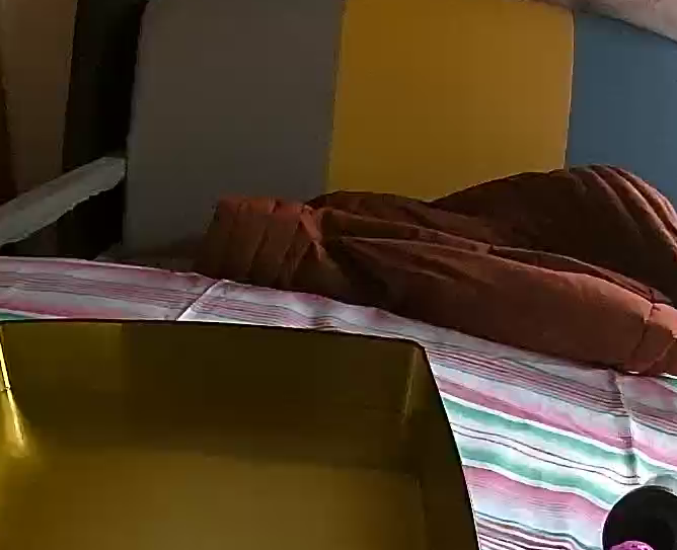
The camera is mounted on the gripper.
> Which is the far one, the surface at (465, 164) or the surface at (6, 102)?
Given the surface at (465, 164) and the surface at (6, 102), the farther one from the lens is the surface at (6, 102).
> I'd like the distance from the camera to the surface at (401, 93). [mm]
The surface at (401, 93) has a depth from the camera of 1005 millimeters.
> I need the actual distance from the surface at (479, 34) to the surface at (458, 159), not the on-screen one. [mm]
The real-world distance between the surface at (479, 34) and the surface at (458, 159) is approximately 223 millimeters.
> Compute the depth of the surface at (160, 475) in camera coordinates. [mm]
The surface at (160, 475) is at a depth of 315 millimeters.
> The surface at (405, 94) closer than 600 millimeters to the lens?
No.
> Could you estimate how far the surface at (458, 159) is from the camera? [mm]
The range from the camera to the surface at (458, 159) is 1003 millimeters.
